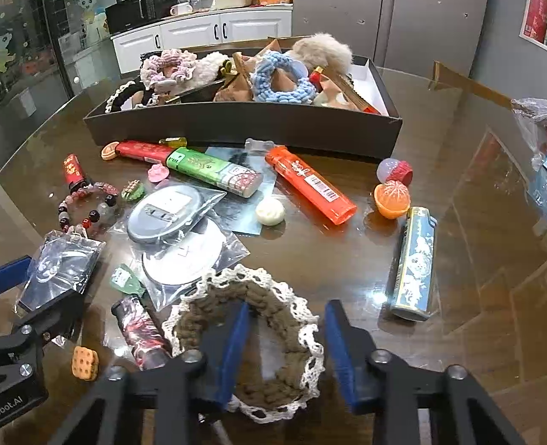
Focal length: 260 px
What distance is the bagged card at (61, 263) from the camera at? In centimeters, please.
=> ~14.6 cm
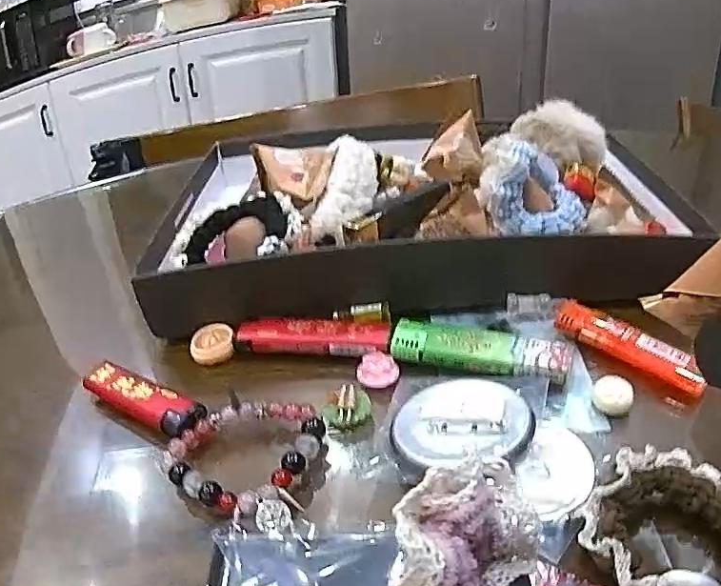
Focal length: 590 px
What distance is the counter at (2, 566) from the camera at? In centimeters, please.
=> ~19.9 cm
